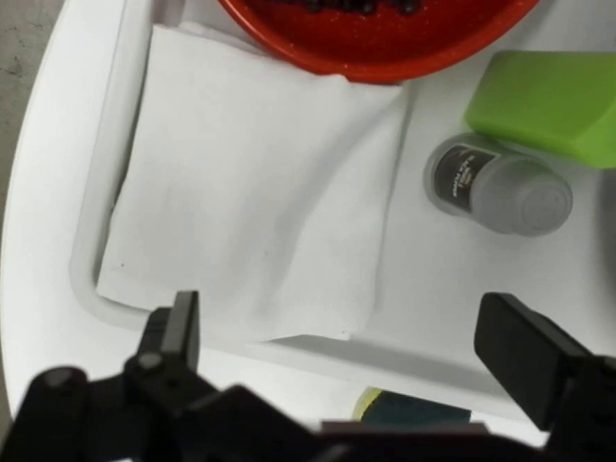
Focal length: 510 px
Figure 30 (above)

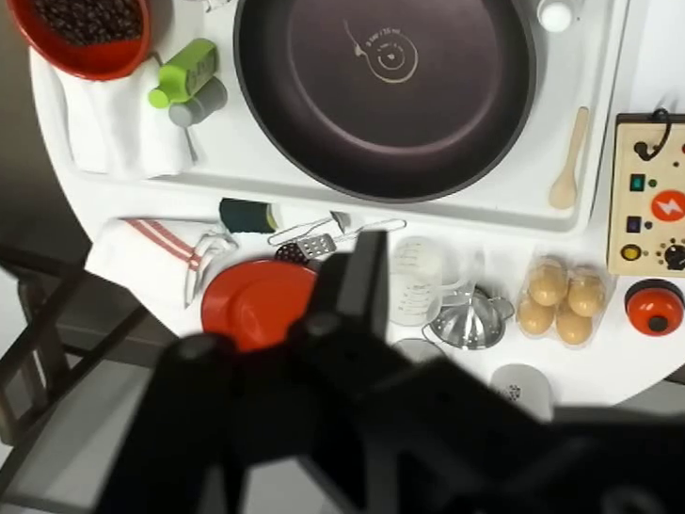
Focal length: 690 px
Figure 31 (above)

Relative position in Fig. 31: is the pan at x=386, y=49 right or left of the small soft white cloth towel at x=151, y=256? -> right
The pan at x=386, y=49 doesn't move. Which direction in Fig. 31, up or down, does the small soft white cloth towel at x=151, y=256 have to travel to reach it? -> up
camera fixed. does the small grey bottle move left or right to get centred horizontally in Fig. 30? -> left
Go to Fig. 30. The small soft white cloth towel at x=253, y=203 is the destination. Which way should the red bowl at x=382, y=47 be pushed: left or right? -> left
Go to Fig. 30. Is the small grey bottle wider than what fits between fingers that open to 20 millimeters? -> yes
